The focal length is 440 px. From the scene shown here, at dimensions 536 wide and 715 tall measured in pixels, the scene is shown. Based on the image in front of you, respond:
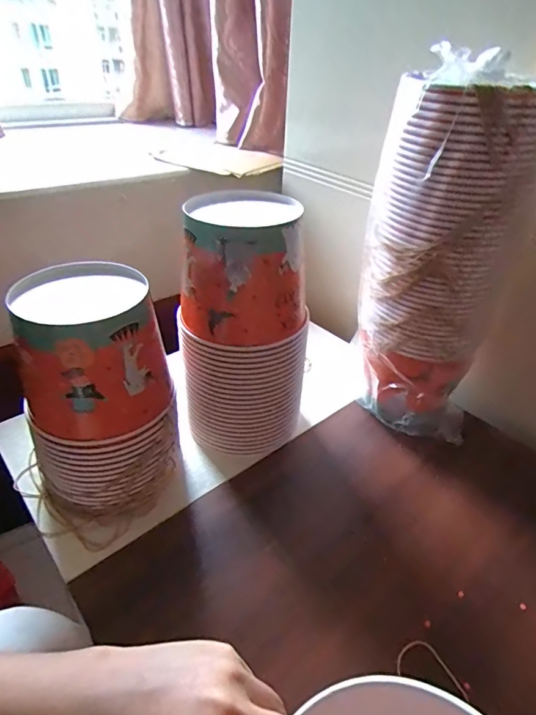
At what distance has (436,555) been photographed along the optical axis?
49.0 cm

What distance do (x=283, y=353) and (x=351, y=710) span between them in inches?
13.48

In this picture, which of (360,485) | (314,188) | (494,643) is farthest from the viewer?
(314,188)

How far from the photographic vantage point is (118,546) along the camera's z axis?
487 millimetres

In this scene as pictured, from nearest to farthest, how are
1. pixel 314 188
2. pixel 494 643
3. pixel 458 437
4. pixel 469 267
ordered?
pixel 494 643 → pixel 469 267 → pixel 458 437 → pixel 314 188

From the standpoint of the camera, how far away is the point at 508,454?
0.607 meters

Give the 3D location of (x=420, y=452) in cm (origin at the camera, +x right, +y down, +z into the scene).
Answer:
(21.4, 13.4, 61.8)

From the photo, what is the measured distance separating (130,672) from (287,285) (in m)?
0.365

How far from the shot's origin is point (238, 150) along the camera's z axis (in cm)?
117.0

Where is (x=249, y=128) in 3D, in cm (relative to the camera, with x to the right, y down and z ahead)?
(-4.7, -59.0, 113.6)

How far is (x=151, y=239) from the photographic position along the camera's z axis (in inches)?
38.92

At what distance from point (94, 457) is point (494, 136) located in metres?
0.511

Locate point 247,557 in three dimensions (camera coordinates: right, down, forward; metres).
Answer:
(-0.022, 0.221, 0.488)

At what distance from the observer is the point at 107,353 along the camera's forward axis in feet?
1.345

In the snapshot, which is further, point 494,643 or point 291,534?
point 291,534

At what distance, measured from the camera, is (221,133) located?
125.7 cm

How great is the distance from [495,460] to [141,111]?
1765 millimetres

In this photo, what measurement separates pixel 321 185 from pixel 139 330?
0.759 metres

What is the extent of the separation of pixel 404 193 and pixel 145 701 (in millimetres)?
497

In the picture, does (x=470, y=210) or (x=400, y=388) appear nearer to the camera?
(x=470, y=210)

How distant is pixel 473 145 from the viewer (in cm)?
43.0

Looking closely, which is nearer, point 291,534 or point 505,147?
point 505,147

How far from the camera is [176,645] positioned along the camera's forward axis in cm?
26.4
